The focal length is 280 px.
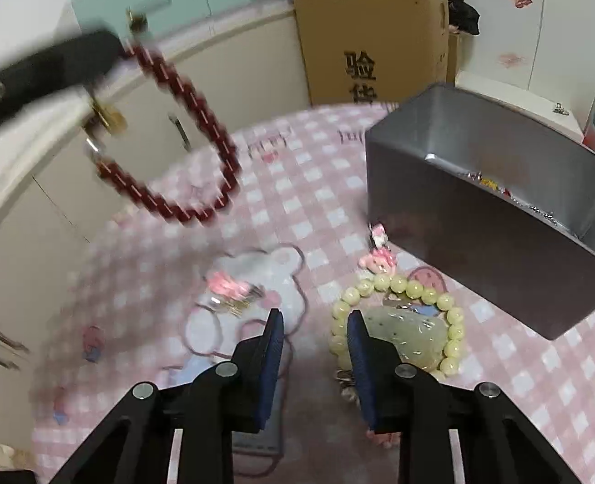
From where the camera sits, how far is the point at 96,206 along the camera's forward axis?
535 millimetres

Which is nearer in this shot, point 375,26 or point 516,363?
point 516,363

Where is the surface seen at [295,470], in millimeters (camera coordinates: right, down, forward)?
(-3, 105, 98)

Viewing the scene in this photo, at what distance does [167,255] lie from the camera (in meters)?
0.19

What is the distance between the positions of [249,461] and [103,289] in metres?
0.17

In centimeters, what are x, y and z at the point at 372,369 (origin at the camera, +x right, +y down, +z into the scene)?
(2.3, 3.9, 7.9)

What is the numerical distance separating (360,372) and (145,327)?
143 mm

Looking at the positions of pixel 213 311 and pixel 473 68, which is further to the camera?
pixel 473 68

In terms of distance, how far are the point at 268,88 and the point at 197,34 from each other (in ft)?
0.97

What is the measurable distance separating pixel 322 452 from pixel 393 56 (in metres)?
0.89

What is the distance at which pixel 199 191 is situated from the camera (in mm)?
232

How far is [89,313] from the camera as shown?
17.6cm

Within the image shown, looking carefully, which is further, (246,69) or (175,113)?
(246,69)

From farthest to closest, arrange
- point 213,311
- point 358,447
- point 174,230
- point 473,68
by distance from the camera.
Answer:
point 473,68 → point 174,230 → point 213,311 → point 358,447

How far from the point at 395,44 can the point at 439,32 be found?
17.0 centimetres

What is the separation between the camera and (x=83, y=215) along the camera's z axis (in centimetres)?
51.6

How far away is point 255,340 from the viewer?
0.10 metres

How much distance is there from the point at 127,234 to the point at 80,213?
0.46m

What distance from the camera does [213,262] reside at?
0.596ft

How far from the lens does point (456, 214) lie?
11.0 centimetres

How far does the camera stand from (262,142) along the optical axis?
0.846 feet

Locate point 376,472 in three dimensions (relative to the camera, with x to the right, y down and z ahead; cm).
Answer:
(3.4, 10.3, 9.1)

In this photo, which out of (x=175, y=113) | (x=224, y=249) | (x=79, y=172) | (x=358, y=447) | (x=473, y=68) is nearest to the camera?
(x=358, y=447)
